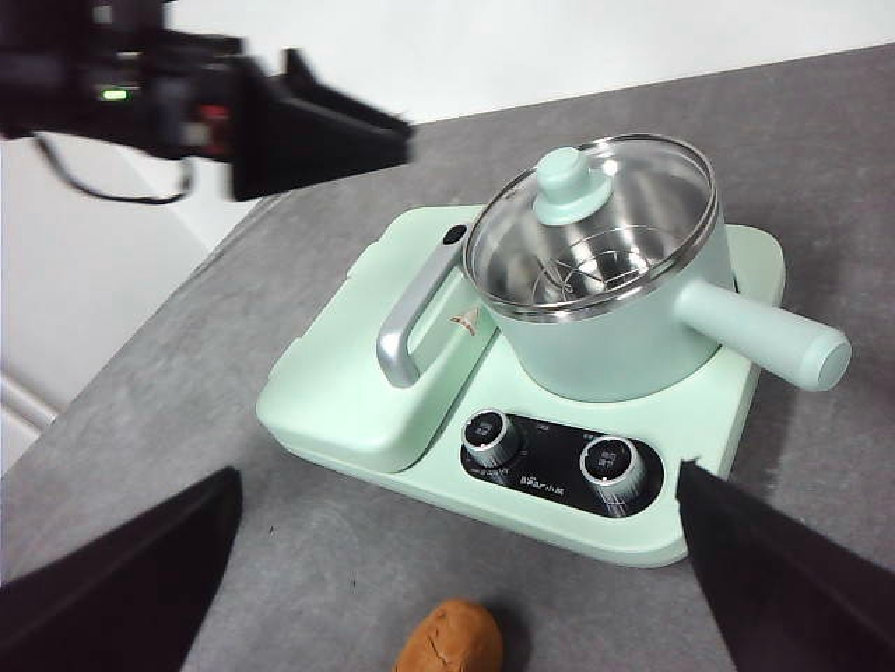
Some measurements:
the on-screen vertical direction for getting the knob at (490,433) to the lid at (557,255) is up
The correct sideways move for the gripper to line up with the knob is to the right.
In image coordinates, the gripper lies on the following side of the lid: left.
